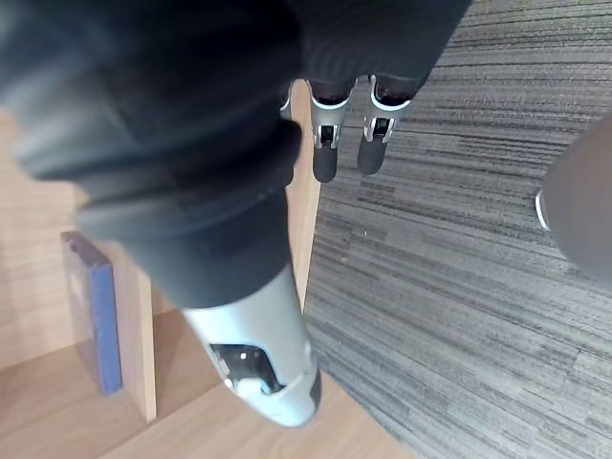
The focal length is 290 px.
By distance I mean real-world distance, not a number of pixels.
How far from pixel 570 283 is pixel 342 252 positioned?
448 millimetres

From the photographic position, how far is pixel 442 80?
54.7 centimetres

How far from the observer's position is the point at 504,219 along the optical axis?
0.518 m

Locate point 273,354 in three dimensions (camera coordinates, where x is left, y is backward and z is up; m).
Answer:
(0.005, -0.064, -0.025)

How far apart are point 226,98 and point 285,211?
0.025m

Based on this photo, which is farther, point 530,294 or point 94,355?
point 94,355

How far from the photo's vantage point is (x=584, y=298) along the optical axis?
1.512 ft

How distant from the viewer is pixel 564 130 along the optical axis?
444mm

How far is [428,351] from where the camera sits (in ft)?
2.158

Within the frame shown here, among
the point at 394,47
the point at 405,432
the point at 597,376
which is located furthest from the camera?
the point at 405,432

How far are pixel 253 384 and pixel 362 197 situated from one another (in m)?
0.676

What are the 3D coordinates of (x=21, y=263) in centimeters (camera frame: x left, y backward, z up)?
(61.2, -63.7, -4.9)

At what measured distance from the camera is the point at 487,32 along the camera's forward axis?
486mm

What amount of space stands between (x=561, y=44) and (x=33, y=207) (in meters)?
1.017

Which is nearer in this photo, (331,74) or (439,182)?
(331,74)

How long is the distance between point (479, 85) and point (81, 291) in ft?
2.882

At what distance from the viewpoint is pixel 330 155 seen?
0.584 feet

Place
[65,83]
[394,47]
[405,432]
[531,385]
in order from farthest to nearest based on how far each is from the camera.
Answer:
[405,432] → [531,385] → [394,47] → [65,83]

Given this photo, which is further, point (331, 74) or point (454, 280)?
point (454, 280)

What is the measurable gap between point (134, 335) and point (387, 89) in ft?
2.028

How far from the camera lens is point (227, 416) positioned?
0.642m

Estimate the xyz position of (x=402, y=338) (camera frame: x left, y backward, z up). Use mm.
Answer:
(-253, -698, -236)

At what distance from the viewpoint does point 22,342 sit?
677 mm
